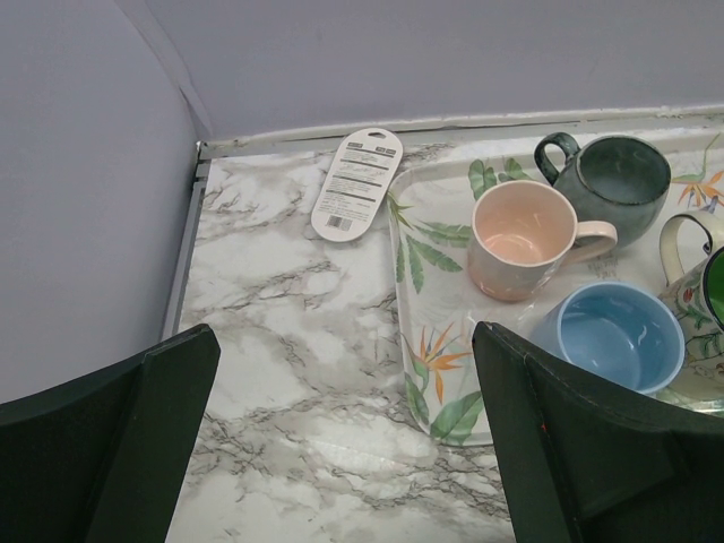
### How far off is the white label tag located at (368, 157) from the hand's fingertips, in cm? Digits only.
41.3

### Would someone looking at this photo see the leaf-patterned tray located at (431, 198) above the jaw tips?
yes

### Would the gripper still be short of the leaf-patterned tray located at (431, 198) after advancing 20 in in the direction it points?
no

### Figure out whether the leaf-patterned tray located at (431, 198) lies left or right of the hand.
right

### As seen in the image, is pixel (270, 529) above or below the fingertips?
below

